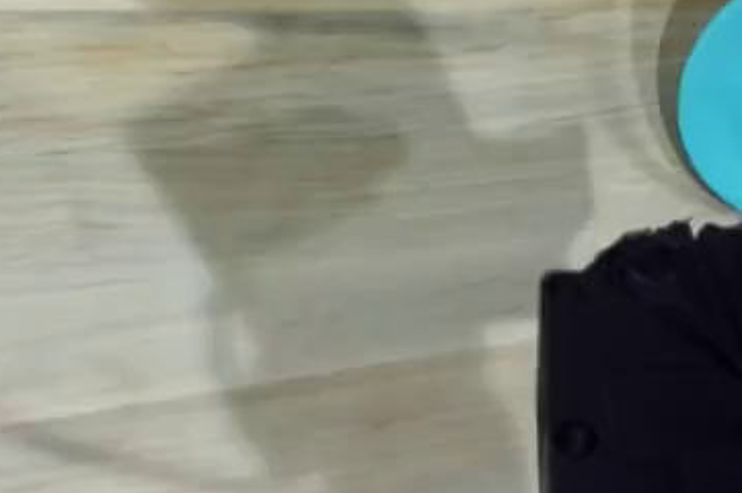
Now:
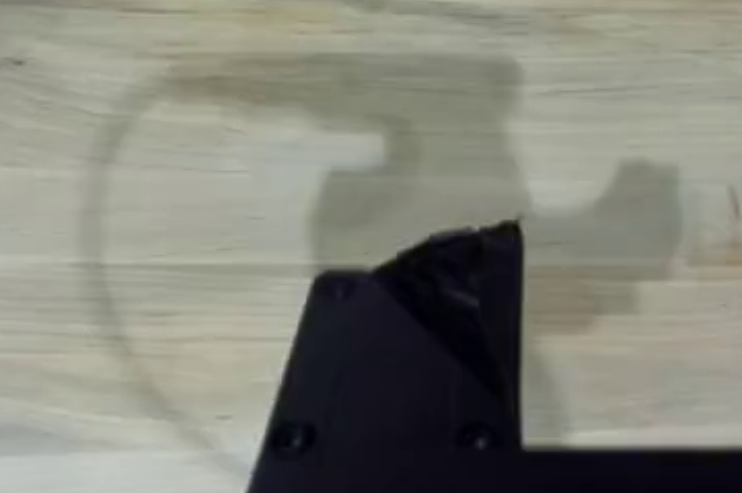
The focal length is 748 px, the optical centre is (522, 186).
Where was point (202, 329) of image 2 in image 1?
out of view
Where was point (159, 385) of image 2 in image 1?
out of view
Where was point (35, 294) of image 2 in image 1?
out of view
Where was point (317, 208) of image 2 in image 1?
[234, 315]
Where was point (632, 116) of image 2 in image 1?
[636, 142]
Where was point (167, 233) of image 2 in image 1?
[15, 382]
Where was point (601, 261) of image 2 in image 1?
hidden
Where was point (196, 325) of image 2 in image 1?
out of view
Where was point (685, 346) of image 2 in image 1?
hidden
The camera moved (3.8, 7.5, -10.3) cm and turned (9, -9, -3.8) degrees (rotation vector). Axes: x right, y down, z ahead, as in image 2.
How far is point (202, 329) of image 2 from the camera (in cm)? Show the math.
Match in image 1: out of view, so can't triangulate
Estimated depth: about 37.3 cm
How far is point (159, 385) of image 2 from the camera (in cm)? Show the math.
Match in image 1: out of view, so can't triangulate
Estimated depth: about 37.0 cm
